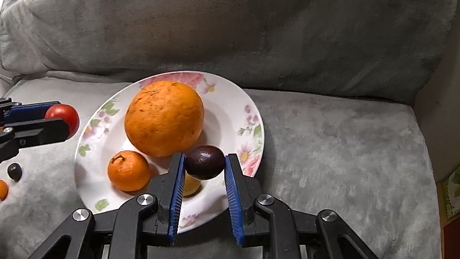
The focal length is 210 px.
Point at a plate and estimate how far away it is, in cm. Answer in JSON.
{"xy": [235, 102], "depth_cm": 20.1}
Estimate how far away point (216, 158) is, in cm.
11.5
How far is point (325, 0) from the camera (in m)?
0.152
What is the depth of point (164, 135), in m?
0.155
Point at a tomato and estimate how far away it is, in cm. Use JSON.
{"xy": [64, 114], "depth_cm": 13.8}
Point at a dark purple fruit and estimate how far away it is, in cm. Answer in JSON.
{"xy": [204, 163], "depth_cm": 11.4}
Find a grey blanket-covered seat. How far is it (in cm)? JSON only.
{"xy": [338, 150], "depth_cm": 16.7}
